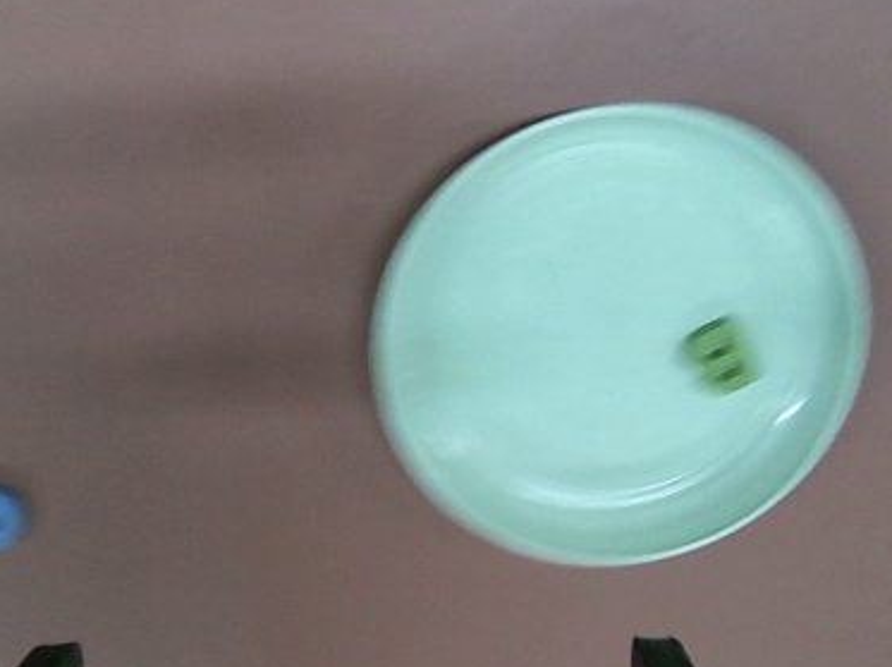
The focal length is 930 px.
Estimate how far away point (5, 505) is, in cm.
41.9
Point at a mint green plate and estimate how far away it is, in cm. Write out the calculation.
Location: (622, 314)
Edges: (395, 446), (846, 221)
Apparent size = sqrt((846 - 395)**2 + (446 - 221)**2) = 504 px
Actual size ~ 20.5 cm
Depth = focal length * actual size / apparent size = 930 * 20.5 / 504 = 37.8 cm
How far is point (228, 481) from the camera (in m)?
0.423
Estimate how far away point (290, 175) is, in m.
0.381
